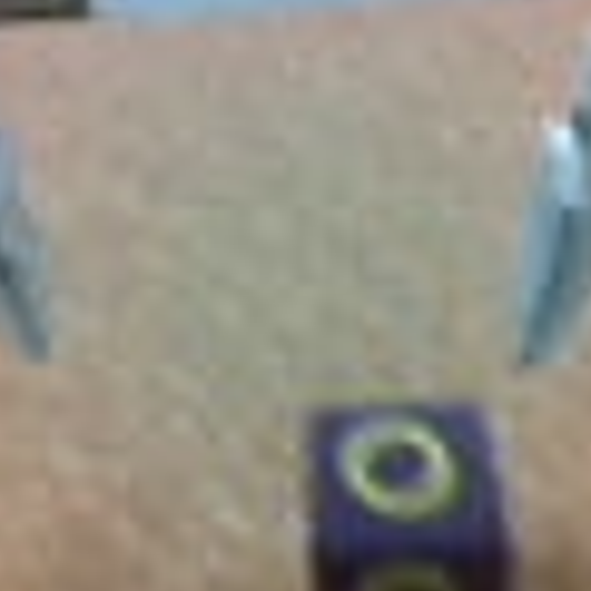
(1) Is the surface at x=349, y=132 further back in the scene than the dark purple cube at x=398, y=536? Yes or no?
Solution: yes
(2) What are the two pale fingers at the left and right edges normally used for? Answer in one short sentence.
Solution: They are used to grip and hold objects.
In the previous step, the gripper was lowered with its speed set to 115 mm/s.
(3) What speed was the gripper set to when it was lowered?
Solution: 115 mm/s
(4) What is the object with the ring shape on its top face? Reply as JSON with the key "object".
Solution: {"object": "cube"}
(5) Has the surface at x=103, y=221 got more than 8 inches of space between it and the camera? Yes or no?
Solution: yes
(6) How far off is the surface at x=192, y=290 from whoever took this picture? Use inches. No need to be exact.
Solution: approx. 12 inches
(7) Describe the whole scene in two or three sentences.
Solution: A dark purple block with yellow rings on it sits on a tan, speckled surface near the bottom of the view. Two pale gripper fingers reach in from the left and right edges, with open space between them. The picture is quite blurry.
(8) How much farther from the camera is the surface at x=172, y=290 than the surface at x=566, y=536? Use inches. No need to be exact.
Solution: approx. 3 inches
